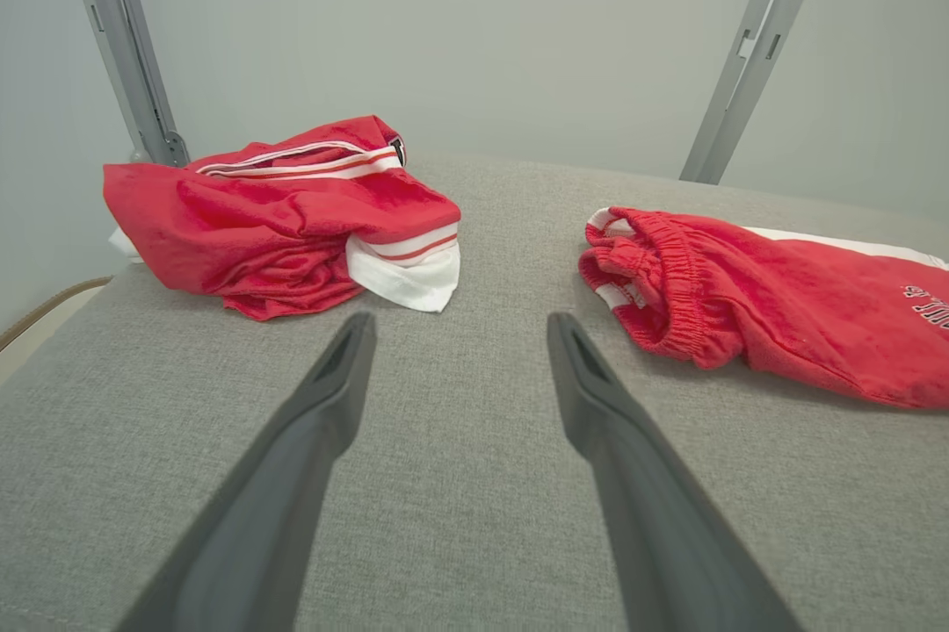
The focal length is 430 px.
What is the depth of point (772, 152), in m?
0.730
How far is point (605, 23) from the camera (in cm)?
64.6
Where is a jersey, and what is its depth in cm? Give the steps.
Location: (280, 219)
Edge pixels: (118, 227), (460, 211)
Size in the image = sqrt((460 - 118)**2 + (227 - 211)**2) = 342 px
Physical size ~ 20.3 cm
Distance = focal length * physical size / size in the image = 430 * 20.3 / 342 = 25.5 cm
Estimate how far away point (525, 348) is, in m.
0.252
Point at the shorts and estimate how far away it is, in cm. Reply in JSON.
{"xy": [765, 308], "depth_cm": 23.0}
